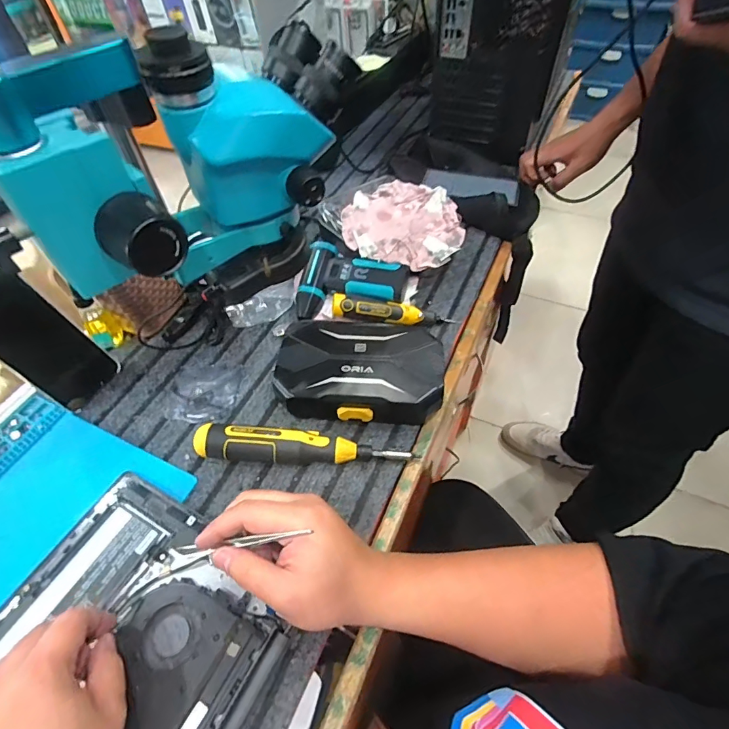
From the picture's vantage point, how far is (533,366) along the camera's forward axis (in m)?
1.42

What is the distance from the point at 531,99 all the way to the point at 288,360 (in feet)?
2.02

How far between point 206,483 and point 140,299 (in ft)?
0.82

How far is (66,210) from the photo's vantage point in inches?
11.38

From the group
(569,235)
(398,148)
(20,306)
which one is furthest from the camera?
(569,235)

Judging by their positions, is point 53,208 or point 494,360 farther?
point 494,360

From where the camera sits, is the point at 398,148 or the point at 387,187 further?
the point at 398,148

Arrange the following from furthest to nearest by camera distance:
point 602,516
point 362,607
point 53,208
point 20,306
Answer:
point 602,516
point 20,306
point 362,607
point 53,208

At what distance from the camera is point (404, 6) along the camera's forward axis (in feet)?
3.25

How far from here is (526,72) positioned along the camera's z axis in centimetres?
68.0

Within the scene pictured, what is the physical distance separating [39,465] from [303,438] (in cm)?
29.6

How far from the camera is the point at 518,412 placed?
55.48 inches

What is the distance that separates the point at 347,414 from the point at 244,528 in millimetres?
169

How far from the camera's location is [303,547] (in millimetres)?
314

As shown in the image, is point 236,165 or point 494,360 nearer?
point 236,165

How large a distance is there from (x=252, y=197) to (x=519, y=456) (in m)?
1.12

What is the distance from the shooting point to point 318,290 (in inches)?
22.07

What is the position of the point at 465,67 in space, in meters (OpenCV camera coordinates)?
(0.167, -0.489, 0.703)

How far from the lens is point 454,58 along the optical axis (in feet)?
2.29

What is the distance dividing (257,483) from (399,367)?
0.19m

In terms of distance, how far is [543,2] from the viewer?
1.998 ft

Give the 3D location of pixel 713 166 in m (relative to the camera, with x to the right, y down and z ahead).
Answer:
(0.363, -0.206, 0.444)

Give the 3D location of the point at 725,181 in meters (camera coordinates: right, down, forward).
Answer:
(0.375, -0.190, 0.444)
